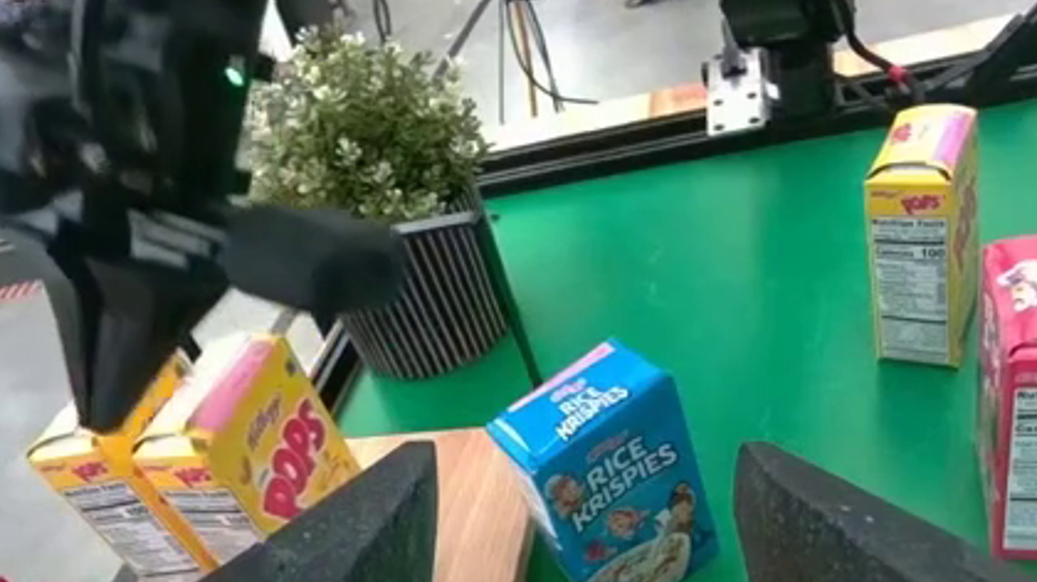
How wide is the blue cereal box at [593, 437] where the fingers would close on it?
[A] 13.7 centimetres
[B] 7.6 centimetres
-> B
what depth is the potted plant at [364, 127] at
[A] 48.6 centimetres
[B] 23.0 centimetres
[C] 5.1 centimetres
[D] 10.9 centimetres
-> A
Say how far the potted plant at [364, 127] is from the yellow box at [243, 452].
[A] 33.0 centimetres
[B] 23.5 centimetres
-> B
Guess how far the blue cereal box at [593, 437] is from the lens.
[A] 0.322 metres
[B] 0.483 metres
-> A
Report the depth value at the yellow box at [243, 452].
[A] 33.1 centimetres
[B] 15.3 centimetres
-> A
